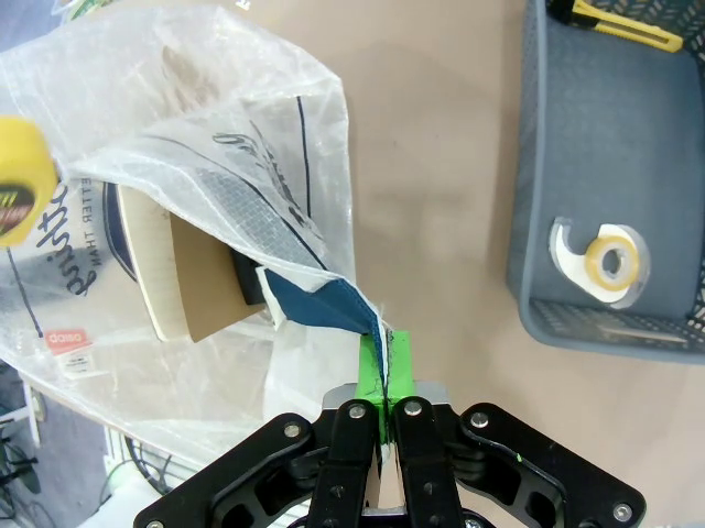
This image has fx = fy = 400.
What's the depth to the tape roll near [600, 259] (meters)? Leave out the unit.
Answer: 0.318
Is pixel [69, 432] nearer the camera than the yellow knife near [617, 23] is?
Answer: no
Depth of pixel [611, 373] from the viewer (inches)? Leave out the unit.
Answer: 12.8
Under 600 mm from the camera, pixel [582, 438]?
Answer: yes
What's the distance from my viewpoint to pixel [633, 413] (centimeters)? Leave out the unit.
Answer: 32.0
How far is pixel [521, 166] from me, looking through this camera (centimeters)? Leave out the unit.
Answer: 32.0
